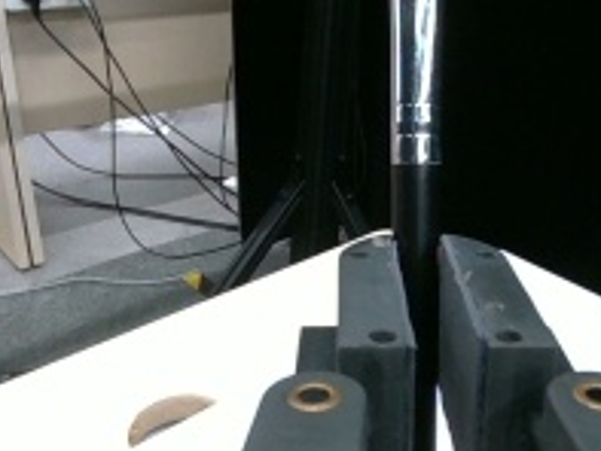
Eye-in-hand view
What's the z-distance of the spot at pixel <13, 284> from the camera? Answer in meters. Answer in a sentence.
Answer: The spot at pixel <13, 284> appears at a camera distance of 1.61m.
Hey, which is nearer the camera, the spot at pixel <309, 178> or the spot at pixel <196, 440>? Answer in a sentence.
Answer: Depth-wise, of the spot at pixel <309, 178> and the spot at pixel <196, 440>, the nearer is the spot at pixel <196, 440>.
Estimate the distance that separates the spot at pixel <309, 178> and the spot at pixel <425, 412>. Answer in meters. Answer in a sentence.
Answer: The 3D distance between the spot at pixel <309, 178> and the spot at pixel <425, 412> comes to 1.30m.
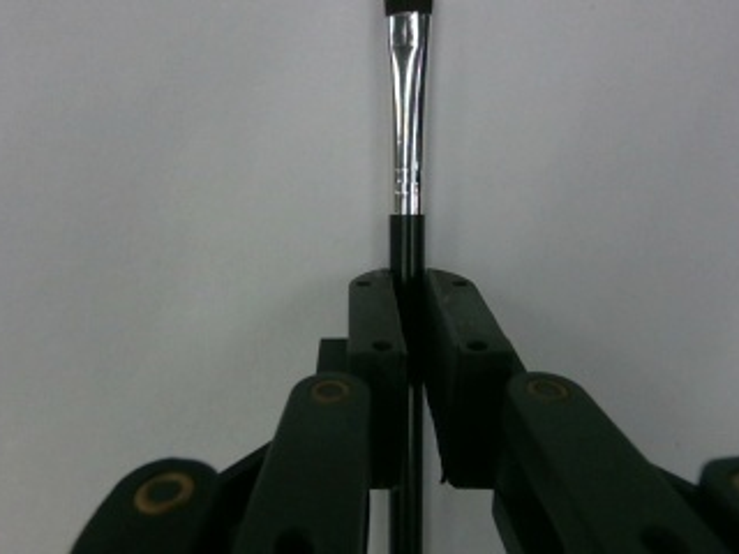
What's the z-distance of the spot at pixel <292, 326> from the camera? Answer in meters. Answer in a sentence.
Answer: The spot at pixel <292, 326> appears at a camera distance of 0.11m.
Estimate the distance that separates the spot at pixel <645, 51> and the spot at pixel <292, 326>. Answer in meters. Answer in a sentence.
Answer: The 3D distance between the spot at pixel <645, 51> and the spot at pixel <292, 326> comes to 0.10m.
